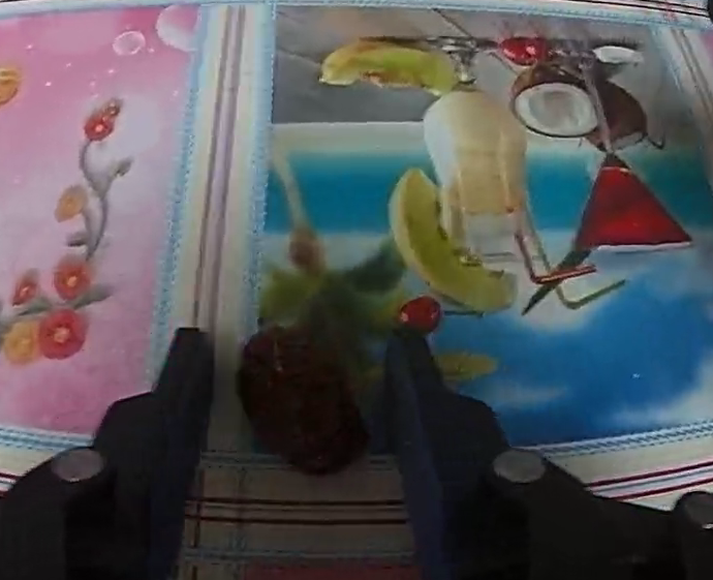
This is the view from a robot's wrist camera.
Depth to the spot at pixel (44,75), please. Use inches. Its depth is about 6.2 inches.
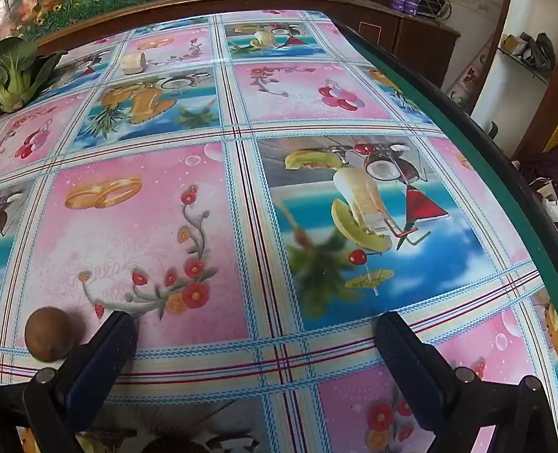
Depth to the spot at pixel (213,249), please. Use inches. Its depth is about 5.2 inches.
